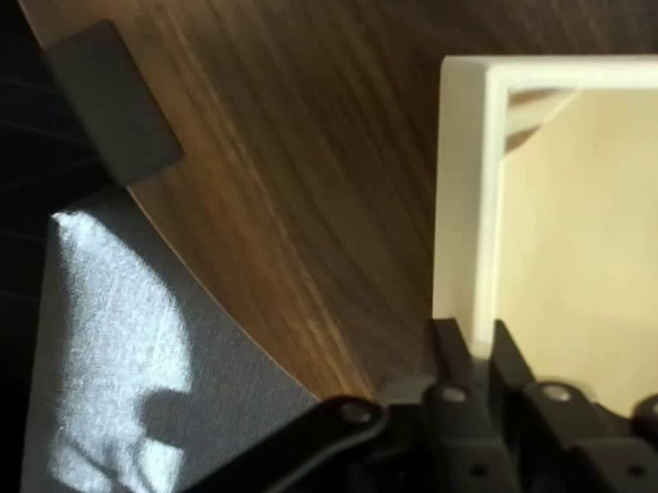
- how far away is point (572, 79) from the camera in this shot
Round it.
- ~14 centimeters
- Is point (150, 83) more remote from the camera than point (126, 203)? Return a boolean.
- false
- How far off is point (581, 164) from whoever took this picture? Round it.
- ~22 centimeters
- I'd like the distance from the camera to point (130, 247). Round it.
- ~92 centimeters
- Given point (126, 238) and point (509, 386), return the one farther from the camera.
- point (126, 238)
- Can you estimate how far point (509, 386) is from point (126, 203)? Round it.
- ~90 centimeters
